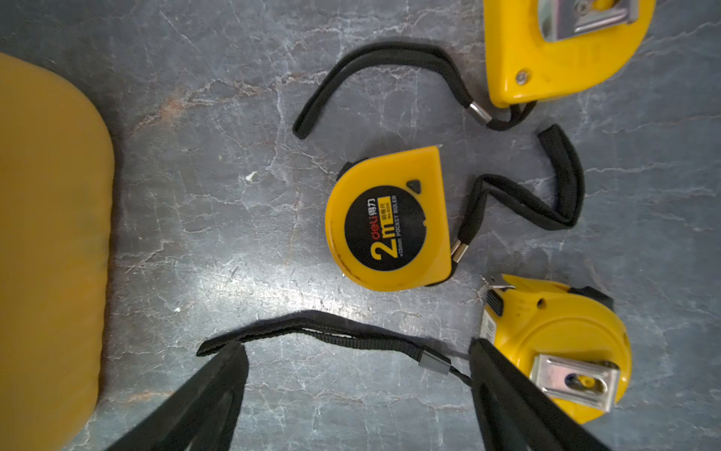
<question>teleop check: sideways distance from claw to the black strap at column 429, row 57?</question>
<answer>Maybe 3.4 centimetres to the right.</answer>
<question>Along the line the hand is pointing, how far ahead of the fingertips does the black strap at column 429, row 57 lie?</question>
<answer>Approximately 7.7 centimetres.</answer>
